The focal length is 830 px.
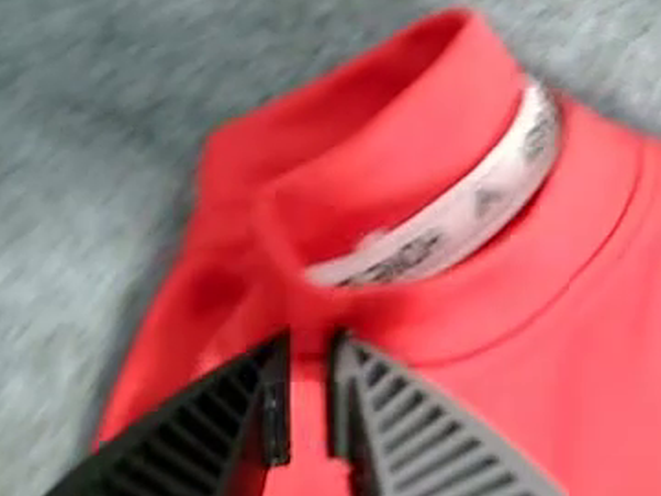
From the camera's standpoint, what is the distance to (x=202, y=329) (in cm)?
14.6

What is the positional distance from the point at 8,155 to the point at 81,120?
0.58 inches

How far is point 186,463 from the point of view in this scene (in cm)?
10.0

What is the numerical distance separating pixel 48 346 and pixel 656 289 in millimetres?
112

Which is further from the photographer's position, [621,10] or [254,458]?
[621,10]

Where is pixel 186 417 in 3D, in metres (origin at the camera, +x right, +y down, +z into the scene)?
(-0.019, 0.022, 0.110)

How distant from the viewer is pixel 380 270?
0.140m

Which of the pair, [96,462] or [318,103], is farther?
[318,103]

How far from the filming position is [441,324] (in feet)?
0.472

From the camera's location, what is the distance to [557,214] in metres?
0.145

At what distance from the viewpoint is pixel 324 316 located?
0.137 m

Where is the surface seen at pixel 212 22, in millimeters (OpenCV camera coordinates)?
(-22, -42, 155)

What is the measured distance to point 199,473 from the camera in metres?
0.099

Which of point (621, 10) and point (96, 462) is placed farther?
point (621, 10)

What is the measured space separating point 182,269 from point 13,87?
46mm

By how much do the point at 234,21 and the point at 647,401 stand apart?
104mm

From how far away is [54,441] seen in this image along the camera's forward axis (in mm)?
155

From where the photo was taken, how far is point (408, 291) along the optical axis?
13.9 centimetres

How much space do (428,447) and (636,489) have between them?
7.1 centimetres

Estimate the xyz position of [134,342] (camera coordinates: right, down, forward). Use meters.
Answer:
(-0.036, 0.017, 0.153)

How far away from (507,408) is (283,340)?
0.045 metres
